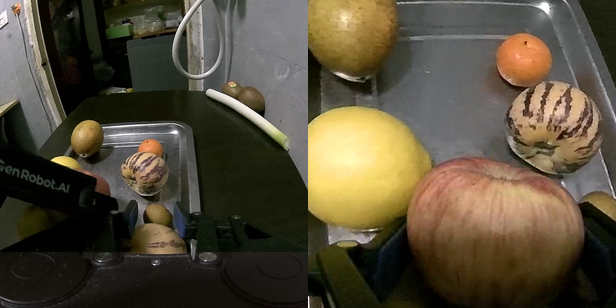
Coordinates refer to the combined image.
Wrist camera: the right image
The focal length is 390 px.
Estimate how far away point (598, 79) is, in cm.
25.2
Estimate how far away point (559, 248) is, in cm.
11.8
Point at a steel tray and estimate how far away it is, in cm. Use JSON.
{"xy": [601, 63], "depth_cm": 25.9}
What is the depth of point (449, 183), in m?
0.127
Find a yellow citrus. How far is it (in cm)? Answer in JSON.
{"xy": [358, 173], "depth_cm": 14.7}
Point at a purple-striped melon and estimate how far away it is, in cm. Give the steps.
Pixel: (555, 127)
Edge pixels: (518, 95), (590, 160)
Apparent span = √((590 - 518)² + (160 - 95)²) = 97 px
True span ≈ 5.0 cm
Distance = focal length × true span / apparent span = 390 × 5.0 / 97 = 20.1 cm
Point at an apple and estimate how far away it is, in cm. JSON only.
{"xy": [494, 235], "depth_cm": 11.4}
